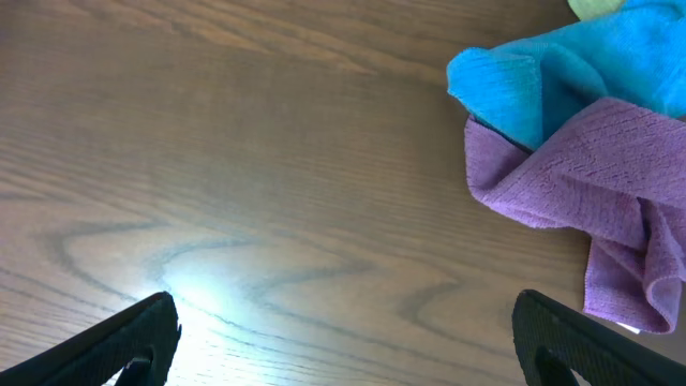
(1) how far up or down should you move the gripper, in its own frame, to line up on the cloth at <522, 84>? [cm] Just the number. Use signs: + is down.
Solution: -3
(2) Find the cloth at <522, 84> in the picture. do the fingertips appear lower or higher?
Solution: lower
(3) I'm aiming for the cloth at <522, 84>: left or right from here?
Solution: right
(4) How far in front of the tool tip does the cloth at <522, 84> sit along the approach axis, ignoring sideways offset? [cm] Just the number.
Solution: 22
